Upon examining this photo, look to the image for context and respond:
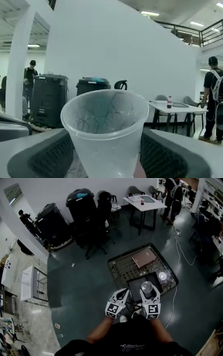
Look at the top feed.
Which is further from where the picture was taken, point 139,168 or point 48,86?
point 48,86

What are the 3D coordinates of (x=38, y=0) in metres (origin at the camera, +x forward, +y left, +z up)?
(1.734, 1.524, 1.800)

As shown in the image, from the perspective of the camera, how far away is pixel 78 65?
252.2cm

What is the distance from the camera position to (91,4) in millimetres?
2452

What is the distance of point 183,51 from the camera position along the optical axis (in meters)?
2.785

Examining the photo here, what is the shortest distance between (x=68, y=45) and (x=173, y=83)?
2.734m

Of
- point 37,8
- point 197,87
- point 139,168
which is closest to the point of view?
point 139,168

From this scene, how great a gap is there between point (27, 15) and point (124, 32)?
2.138m

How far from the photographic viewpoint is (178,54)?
2.769 m

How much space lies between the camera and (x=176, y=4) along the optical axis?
5.427 m

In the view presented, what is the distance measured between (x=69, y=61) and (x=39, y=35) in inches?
92.38

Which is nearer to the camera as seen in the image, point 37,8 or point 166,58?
point 37,8

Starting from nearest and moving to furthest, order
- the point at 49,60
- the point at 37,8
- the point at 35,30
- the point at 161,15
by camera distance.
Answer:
the point at 37,8 < the point at 49,60 < the point at 35,30 < the point at 161,15

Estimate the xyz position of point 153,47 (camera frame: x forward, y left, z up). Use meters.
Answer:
(2.677, -1.060, 1.006)

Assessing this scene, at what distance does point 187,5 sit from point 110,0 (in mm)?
5193

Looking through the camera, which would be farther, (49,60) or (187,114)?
(49,60)

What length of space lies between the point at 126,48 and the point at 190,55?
74.38 inches

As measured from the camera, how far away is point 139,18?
259.3 cm

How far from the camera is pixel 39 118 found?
1.841 meters

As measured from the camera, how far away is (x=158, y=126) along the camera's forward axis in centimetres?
266.0

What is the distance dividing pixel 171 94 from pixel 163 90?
24.9 cm

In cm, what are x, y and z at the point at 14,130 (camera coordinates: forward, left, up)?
(11.2, 11.4, -5.3)

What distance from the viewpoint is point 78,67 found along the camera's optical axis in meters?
2.524
